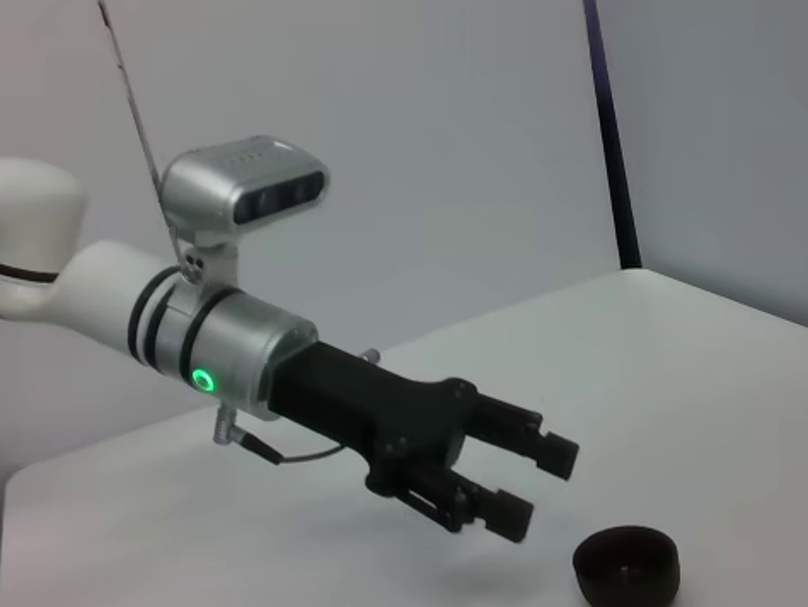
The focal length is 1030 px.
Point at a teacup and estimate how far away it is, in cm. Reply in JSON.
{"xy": [628, 572], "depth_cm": 51.1}
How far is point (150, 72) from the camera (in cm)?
80.1
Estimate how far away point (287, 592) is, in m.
0.587
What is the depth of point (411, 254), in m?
0.923
